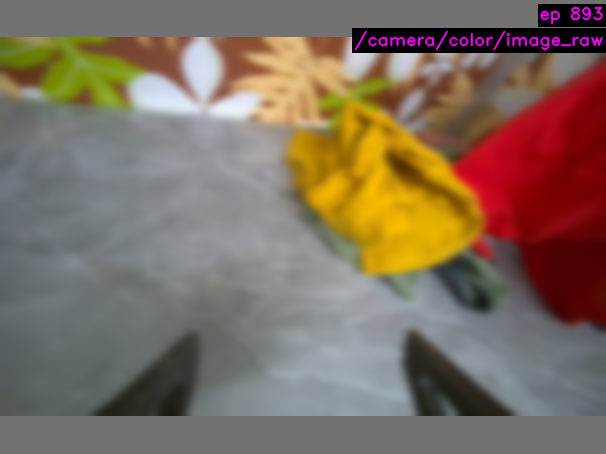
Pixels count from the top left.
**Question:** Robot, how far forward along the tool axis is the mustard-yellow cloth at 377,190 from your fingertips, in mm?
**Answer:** 153 mm

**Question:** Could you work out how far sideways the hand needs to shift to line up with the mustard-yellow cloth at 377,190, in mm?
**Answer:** Right 83 mm

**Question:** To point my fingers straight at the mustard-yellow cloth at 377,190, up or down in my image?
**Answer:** Up

